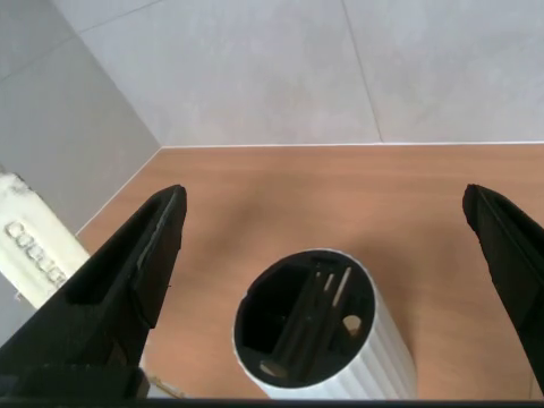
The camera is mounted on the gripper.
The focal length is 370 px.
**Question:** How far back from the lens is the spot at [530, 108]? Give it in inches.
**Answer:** 21.9 inches.

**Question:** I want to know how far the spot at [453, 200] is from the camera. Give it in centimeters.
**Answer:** 59.3 centimeters.

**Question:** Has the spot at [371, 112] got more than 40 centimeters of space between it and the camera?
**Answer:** Yes.

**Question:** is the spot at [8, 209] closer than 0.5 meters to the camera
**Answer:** Yes.

